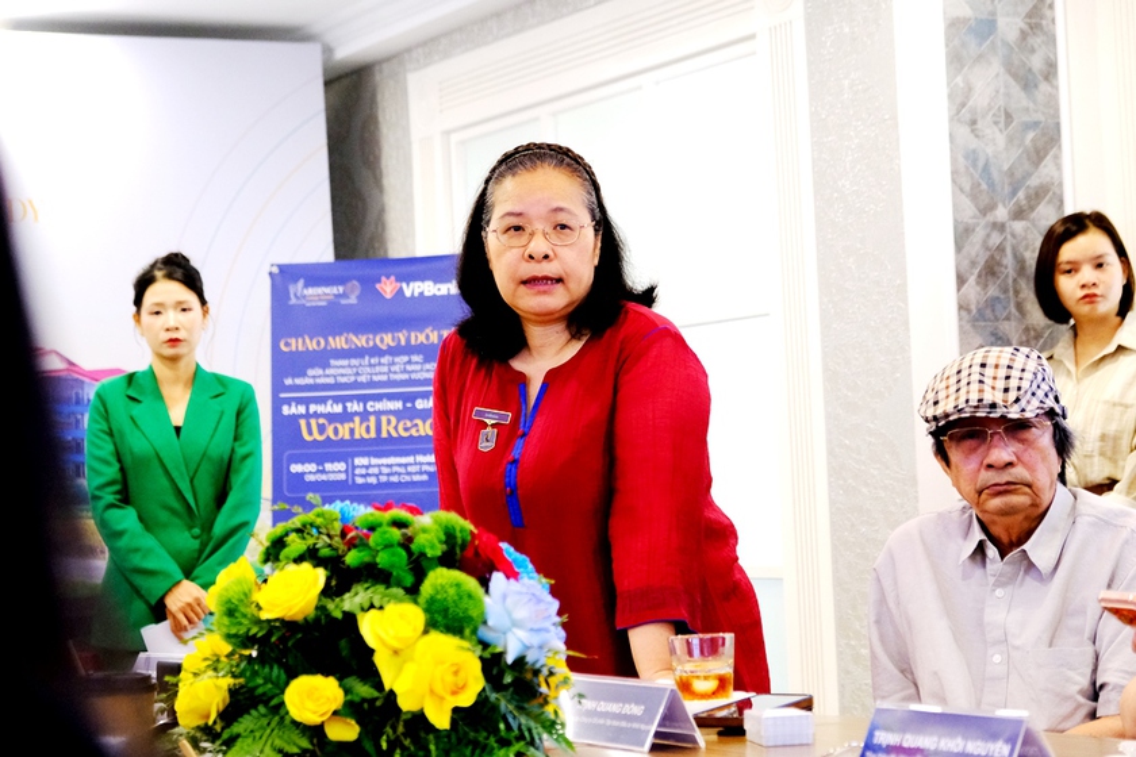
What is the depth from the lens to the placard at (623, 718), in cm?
317.3
